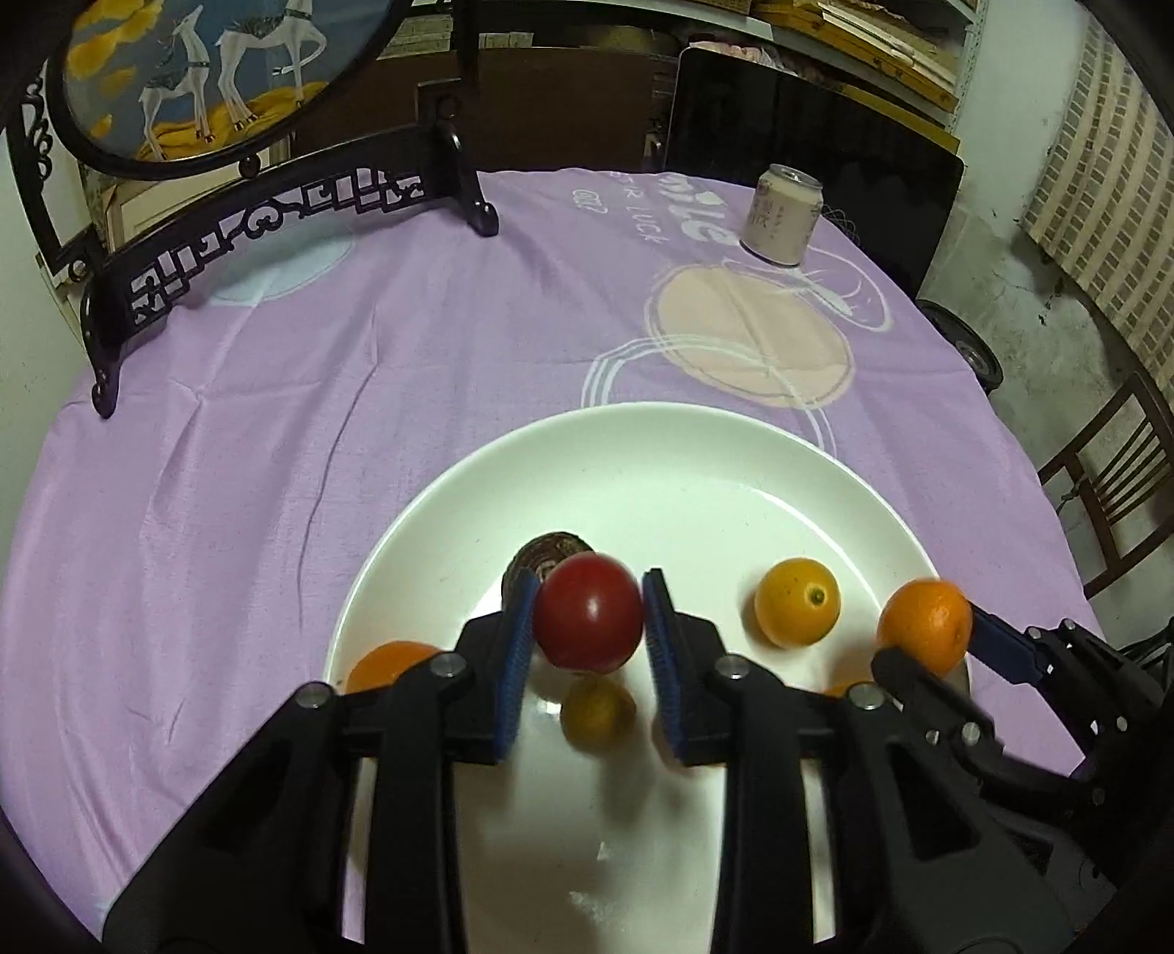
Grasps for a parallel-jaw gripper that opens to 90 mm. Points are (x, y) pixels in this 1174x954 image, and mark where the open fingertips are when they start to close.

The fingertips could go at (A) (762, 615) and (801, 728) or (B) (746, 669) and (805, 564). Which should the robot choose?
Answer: B

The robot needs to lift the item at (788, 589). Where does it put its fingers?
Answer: [[743, 561], [814, 673]]

